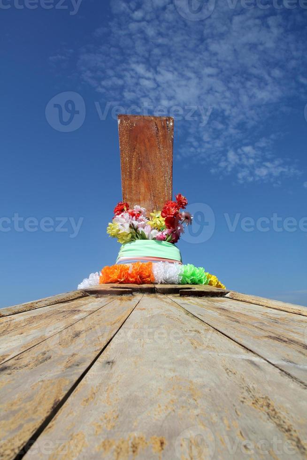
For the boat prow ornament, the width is 0.3 metres.
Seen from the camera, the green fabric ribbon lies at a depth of 1.4 metres.
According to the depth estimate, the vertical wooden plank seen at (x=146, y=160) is 1.7 metres from the camera.
